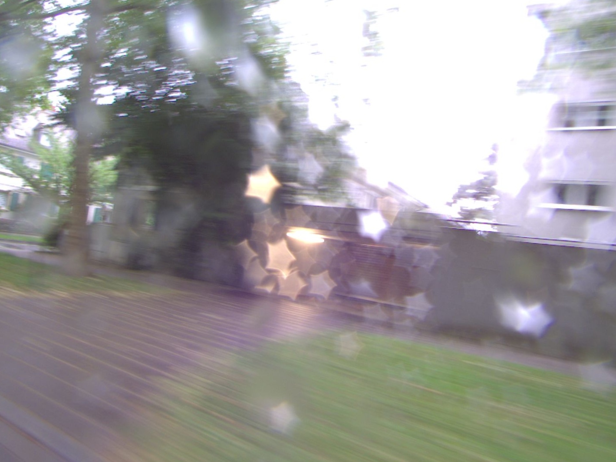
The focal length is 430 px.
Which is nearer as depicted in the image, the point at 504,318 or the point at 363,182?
the point at 504,318

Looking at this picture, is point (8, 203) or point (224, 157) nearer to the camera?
point (224, 157)

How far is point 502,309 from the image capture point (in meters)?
9.33

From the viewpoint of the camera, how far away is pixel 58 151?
109ft

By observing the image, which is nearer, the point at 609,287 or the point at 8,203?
the point at 609,287

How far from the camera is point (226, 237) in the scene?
1549 cm

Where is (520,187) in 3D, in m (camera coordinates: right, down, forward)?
(7.97, -1.56, 15.72)

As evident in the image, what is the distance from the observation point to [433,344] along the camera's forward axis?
7.77 metres

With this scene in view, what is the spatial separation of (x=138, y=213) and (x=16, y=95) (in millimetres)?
7316

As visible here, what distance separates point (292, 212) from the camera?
1292 cm

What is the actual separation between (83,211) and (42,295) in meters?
3.17

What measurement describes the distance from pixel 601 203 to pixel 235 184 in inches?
580

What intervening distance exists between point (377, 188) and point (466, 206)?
14415mm

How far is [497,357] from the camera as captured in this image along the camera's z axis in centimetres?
707

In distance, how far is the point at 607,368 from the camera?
770 centimetres

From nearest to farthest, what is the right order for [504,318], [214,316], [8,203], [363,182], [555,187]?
[214,316] < [504,318] < [555,187] < [363,182] < [8,203]

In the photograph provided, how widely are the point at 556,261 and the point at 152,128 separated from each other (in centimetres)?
1418

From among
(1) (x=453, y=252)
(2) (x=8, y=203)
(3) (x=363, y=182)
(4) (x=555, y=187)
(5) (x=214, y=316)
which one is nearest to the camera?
(5) (x=214, y=316)

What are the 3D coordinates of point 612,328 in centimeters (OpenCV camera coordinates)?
(611, 187, 817)

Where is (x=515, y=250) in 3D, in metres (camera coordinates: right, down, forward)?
(4.66, 0.42, 9.34)

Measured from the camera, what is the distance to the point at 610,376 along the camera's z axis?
22.5 ft

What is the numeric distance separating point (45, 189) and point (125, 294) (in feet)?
89.7

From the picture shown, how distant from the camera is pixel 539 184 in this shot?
15.4 metres
